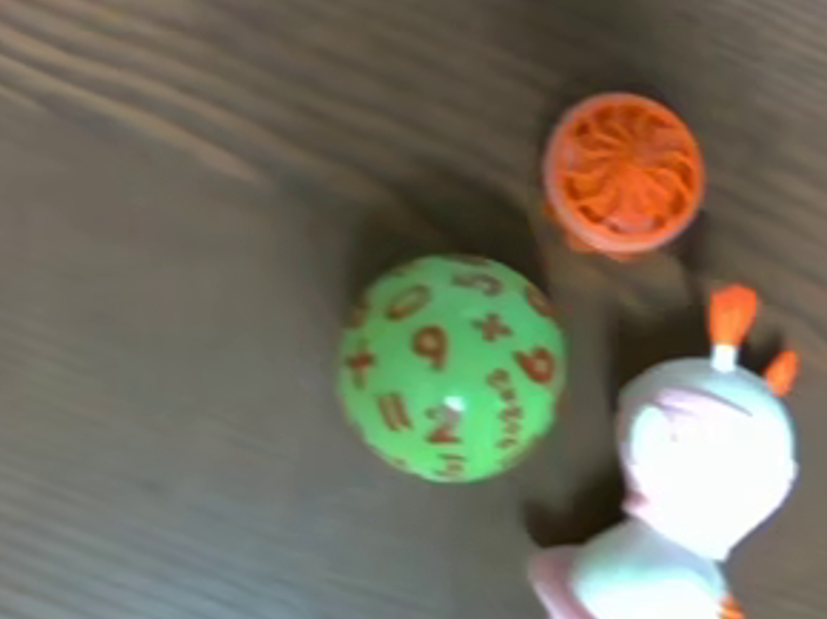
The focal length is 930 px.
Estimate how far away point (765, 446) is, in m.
0.271
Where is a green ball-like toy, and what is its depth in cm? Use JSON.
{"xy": [454, 338], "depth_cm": 24.2}
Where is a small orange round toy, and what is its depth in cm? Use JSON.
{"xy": [625, 164], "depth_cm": 29.8}
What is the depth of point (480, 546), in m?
0.301
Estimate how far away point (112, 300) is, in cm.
29.5
